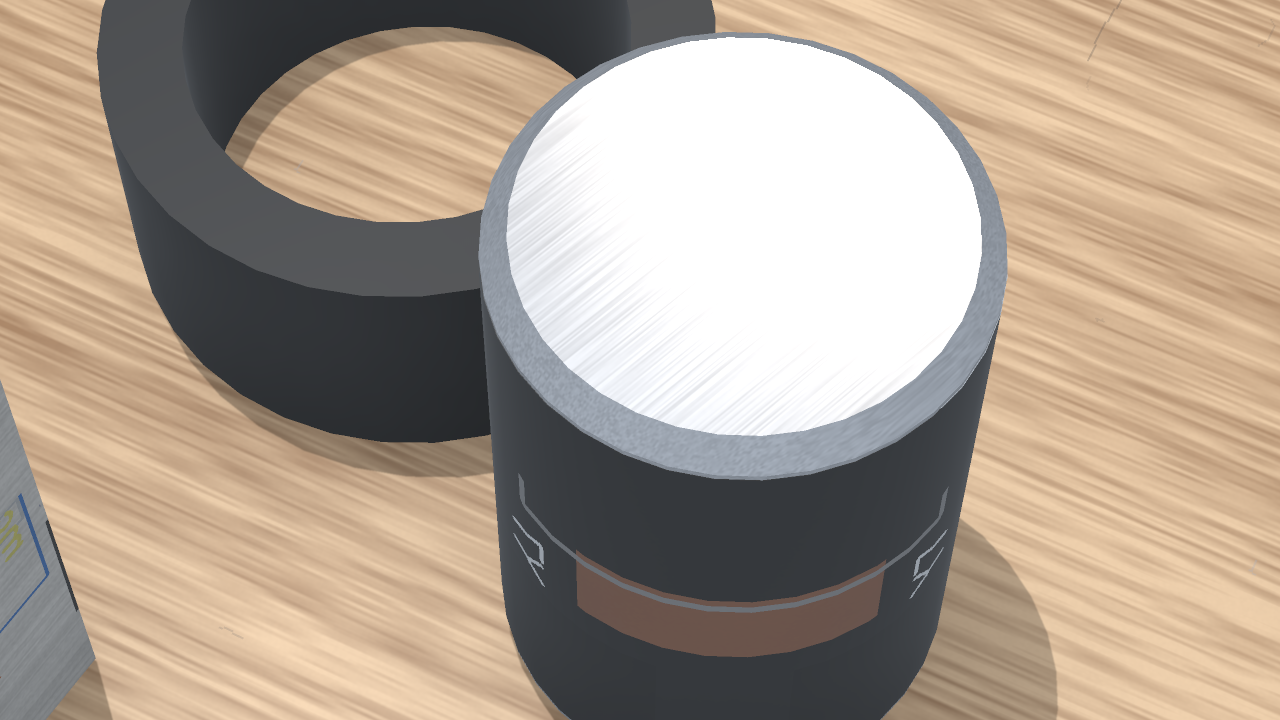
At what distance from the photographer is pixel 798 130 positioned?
0.43 metres

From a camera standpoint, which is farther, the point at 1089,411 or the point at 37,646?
the point at 1089,411

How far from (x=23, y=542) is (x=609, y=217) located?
0.11 metres

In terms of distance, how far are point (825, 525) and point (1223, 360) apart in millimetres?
143

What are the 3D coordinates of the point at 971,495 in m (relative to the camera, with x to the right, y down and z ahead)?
(0.057, 0.023, 0.529)

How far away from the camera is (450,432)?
53.2 centimetres

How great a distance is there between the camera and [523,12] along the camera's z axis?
0.57 metres

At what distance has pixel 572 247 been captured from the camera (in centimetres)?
42.4

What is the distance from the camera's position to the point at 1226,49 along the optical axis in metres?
0.58

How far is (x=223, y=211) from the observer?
0.50 m

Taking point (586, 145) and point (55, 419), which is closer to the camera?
point (586, 145)

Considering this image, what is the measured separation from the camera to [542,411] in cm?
42.0

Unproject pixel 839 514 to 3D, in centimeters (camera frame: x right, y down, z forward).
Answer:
(2.8, 2.1, 42.4)

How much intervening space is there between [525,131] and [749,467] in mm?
63

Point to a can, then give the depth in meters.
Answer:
(734, 379), 0.413 meters

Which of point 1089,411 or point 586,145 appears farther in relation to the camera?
point 1089,411

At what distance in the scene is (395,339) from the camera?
504 mm
